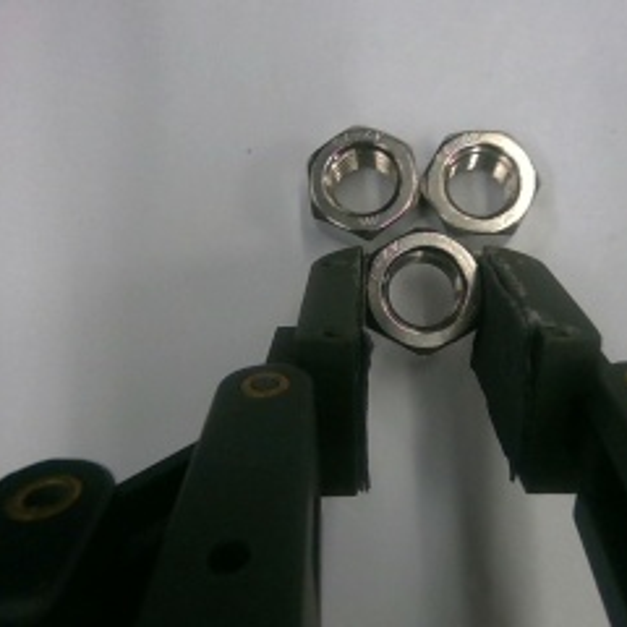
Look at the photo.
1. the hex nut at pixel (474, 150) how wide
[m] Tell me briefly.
The hex nut at pixel (474, 150): about 0.021 metres.
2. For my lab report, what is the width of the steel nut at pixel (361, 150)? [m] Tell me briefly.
Approximately 0.020 metres.
